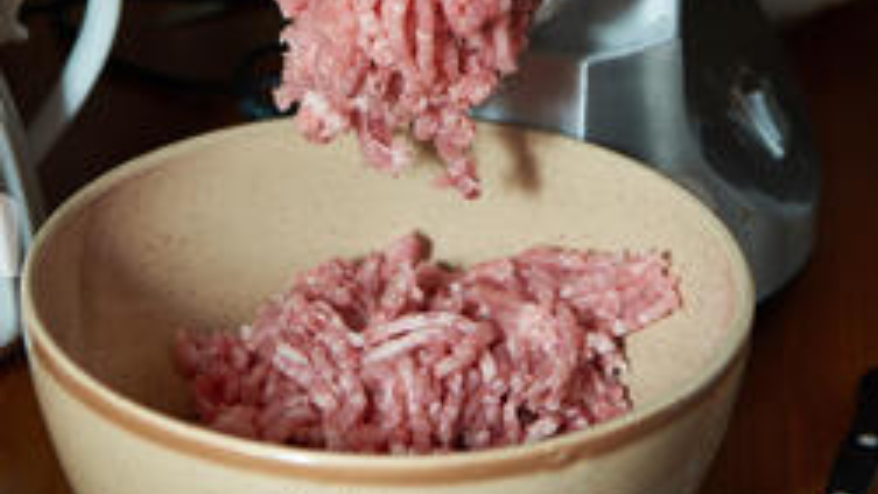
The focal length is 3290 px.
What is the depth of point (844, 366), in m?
1.031
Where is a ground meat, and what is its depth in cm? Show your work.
Position in the image: (432, 352)
Edge pixels: (190, 383), (680, 303)
Size in pixels = √((680 - 190)² + (383 - 303)²) = 496 px
True size ≈ 14.1 cm
Distance = focal length × true size / size in pixels = 3290 × 14.1 / 496 = 93.5 cm
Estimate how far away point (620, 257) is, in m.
0.968
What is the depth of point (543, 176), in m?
0.993
